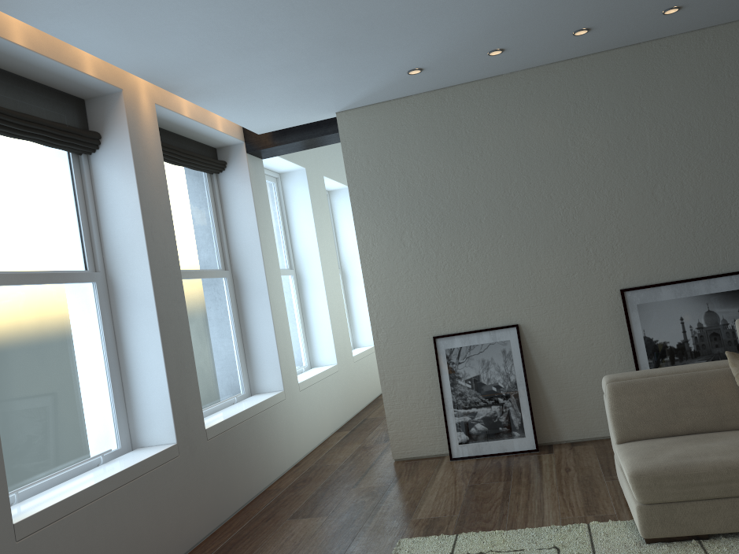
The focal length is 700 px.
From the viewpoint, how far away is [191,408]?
4738mm

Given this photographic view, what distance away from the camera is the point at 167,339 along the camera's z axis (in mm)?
4576

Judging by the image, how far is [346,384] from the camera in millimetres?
8343

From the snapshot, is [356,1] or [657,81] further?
[657,81]

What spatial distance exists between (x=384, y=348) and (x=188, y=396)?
1.79 m

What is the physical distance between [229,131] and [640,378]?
13.1 ft

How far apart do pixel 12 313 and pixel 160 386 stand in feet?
3.57

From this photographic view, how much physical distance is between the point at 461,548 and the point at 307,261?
4.94 m

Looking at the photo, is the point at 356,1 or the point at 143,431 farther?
the point at 143,431

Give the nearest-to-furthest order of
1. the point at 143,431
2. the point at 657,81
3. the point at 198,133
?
the point at 143,431 < the point at 657,81 < the point at 198,133

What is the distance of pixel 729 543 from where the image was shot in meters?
3.23

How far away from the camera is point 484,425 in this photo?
5.56 metres

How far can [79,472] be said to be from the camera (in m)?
4.04

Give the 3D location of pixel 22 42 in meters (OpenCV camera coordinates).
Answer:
(-1.83, -1.24, 3.66)

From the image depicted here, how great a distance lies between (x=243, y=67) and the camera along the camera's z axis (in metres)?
4.49

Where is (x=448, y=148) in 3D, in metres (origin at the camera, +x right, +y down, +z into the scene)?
(0.65, -1.06, 5.74)

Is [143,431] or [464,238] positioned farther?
[464,238]

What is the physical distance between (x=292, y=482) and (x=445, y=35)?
365 centimetres

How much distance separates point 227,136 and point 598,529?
434 cm

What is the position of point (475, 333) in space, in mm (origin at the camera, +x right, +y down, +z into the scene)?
(866, 458, 5689)

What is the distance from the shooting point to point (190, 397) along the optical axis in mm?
4740

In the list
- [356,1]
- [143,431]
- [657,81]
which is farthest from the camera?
[657,81]

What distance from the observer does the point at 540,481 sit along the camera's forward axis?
15.3 feet
